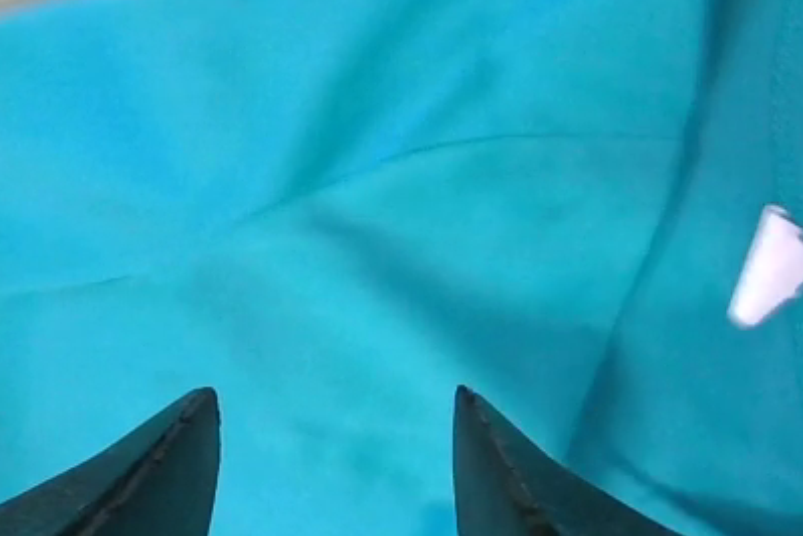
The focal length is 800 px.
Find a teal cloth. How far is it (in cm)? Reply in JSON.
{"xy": [461, 131], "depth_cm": 23.1}
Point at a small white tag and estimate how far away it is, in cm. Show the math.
Location: (779, 264)
Edges: (764, 320), (798, 225)
Size in pixels = sqrt((798 - 764)**2 + (320 - 225)**2) = 101 px
Physical size ~ 2.6 cm
Depth = focal length * physical size / size in pixels = 800 * 2.6 / 101 = 20.6 cm
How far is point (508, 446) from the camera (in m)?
0.112
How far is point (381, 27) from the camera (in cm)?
23.4
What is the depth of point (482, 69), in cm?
22.4
